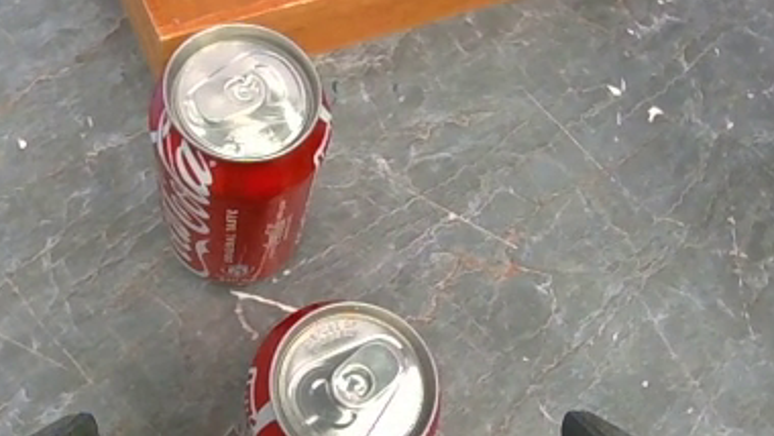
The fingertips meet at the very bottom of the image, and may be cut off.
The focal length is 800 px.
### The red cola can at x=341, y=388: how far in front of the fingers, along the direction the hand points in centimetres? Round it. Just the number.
6

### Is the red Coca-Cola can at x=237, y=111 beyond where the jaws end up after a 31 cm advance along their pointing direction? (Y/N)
N

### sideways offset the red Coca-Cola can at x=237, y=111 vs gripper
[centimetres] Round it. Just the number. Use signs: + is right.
-3

